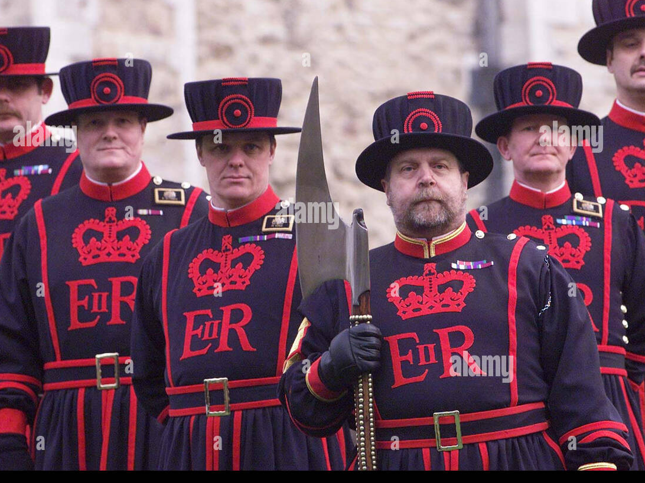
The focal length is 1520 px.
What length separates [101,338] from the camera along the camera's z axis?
660cm

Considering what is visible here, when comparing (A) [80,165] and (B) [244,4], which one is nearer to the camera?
(A) [80,165]

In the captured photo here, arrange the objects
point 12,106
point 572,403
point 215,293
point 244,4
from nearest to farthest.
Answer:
point 572,403
point 215,293
point 12,106
point 244,4

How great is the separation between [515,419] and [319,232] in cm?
96

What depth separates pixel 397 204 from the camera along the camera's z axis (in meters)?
5.49

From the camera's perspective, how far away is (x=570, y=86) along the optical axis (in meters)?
6.79

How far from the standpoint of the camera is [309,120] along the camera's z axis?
5.43m

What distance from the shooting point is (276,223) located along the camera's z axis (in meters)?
6.34

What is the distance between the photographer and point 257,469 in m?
6.03

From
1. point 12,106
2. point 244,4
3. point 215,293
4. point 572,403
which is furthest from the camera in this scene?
point 244,4

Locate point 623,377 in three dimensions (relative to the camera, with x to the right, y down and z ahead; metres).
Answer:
(1.29, 0.58, 6.54)

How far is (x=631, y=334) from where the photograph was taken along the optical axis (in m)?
6.62

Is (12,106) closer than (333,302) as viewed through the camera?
No

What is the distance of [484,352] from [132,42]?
527 cm

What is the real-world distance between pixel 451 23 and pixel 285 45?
63.9 inches

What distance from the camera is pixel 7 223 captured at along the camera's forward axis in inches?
286

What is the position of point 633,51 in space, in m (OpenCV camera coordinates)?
(1.46, -0.89, 7.18)

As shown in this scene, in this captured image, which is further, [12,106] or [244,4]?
[244,4]

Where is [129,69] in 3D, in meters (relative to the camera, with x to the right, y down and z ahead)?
(-0.88, -0.78, 6.93)

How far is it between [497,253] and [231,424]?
1.37 m

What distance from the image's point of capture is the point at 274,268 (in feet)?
20.4

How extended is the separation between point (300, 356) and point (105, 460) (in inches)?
58.2

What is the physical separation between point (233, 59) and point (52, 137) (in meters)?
3.35
